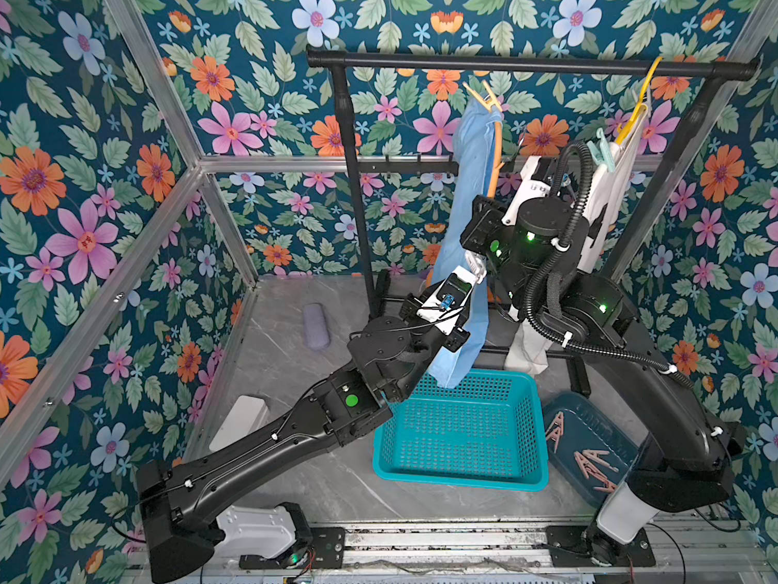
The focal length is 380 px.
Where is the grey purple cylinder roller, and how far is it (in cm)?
(313, 313), 110.6 cm
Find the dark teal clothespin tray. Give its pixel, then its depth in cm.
(583, 439), 89.0 cm
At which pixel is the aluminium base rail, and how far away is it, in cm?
(384, 564), 73.3 cm
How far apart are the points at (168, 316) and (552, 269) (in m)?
0.859
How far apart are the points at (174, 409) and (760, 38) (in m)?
1.459
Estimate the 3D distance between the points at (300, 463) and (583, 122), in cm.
92.8
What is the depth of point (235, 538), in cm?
50.3
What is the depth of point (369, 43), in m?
0.757
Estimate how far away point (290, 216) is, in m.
1.080
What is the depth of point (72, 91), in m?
0.627
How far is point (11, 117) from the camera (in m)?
0.534
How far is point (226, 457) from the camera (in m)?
0.424
